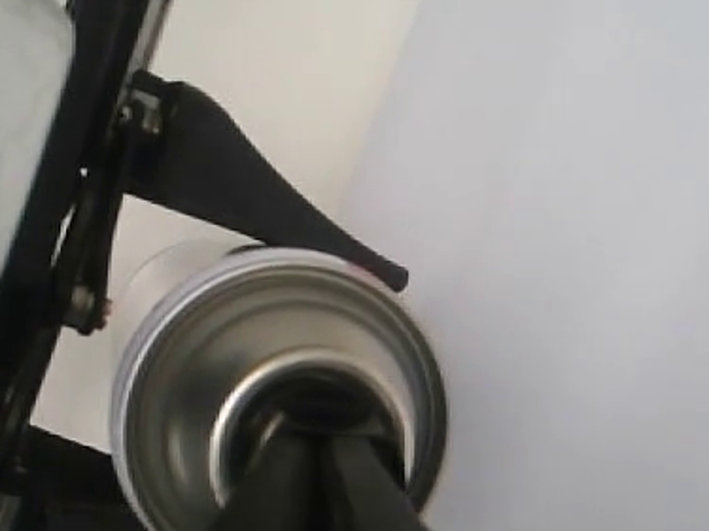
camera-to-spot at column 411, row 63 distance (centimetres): 33.2
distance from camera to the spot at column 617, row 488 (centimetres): 22.4
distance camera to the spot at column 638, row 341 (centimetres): 23.1
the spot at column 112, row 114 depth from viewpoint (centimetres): 23.2
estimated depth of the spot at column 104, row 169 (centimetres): 23.2
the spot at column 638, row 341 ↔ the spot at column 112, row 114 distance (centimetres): 14.1
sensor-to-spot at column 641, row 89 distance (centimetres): 25.1
